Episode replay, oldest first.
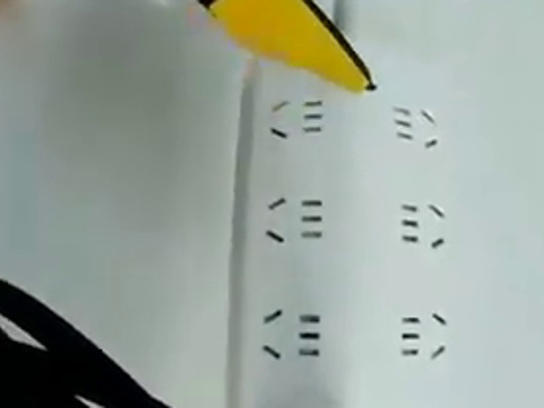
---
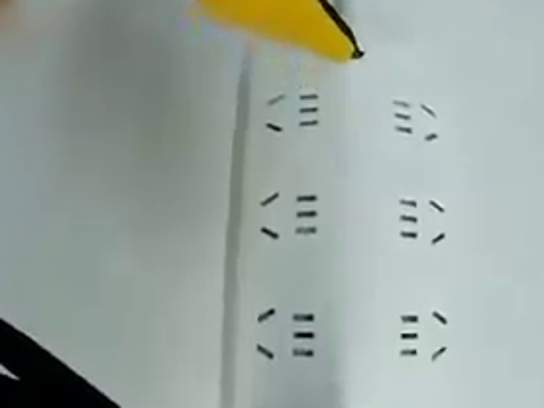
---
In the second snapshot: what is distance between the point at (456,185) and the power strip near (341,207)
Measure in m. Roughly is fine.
0.06

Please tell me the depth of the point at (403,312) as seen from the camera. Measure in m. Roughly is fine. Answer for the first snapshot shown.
0.16

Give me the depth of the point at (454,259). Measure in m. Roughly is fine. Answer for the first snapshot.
0.18

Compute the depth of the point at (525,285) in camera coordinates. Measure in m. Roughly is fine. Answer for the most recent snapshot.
0.17

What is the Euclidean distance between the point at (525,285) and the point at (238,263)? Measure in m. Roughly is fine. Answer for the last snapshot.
0.14

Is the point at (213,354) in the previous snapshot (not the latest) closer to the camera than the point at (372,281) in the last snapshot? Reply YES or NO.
NO

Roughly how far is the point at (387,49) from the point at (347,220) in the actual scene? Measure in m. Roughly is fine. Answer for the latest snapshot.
0.09

